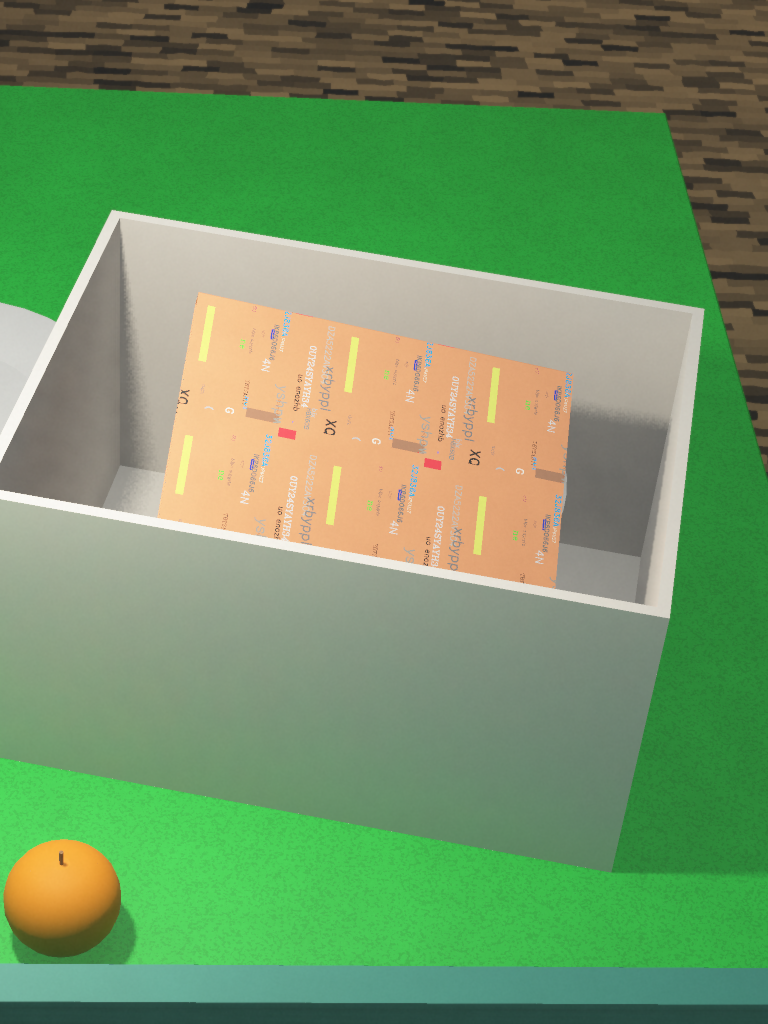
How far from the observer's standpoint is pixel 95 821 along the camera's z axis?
1355 mm

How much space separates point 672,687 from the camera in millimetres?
1482

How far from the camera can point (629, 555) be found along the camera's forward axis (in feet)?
5.17

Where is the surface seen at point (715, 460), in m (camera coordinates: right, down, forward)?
(0.253, -0.039, 1.668)

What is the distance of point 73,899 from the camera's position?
1239 millimetres

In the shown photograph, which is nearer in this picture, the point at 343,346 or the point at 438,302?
the point at 343,346

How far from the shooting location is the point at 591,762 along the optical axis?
4.252 feet

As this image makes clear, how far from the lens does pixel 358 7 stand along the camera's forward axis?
367.3cm

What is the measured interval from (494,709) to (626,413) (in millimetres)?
297

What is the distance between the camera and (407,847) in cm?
135.9

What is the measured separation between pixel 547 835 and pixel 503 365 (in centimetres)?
29.2

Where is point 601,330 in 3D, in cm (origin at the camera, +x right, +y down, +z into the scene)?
(14.4, -12.0, 145.2)

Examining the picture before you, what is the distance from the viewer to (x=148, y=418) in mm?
1571

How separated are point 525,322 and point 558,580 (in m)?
0.20

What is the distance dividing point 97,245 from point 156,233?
0.05 meters

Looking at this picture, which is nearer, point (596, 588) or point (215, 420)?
point (215, 420)

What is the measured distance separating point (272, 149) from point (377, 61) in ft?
5.41

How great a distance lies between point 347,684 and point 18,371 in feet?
1.67

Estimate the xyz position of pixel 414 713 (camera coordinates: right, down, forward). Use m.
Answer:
(0.018, 0.119, 1.296)

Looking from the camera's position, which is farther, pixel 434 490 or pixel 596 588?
pixel 596 588

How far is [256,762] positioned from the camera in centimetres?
134.8
